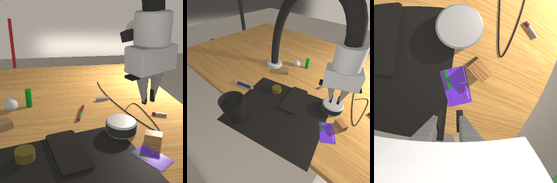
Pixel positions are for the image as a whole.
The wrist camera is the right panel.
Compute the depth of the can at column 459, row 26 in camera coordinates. roughly 0.19 m
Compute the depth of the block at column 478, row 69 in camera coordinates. roughly 0.23 m
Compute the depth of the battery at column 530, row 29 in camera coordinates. roughly 0.23 m
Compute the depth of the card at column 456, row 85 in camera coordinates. roughly 0.27 m
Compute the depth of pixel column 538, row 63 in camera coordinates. roughly 0.27 m
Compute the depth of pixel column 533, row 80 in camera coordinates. roughly 0.29 m
